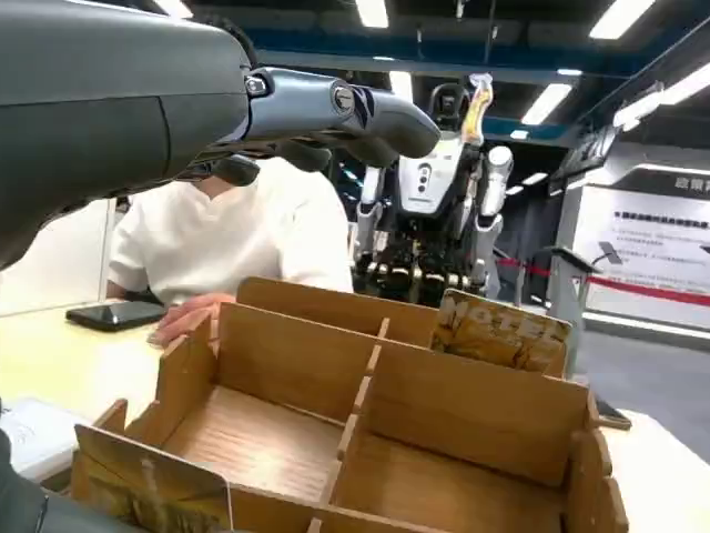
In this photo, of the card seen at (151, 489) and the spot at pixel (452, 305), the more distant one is the spot at pixel (452, 305).
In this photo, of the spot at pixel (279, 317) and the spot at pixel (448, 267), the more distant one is the spot at pixel (448, 267).
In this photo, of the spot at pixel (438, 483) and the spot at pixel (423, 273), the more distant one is the spot at pixel (423, 273).
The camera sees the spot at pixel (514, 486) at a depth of 23 centimetres.
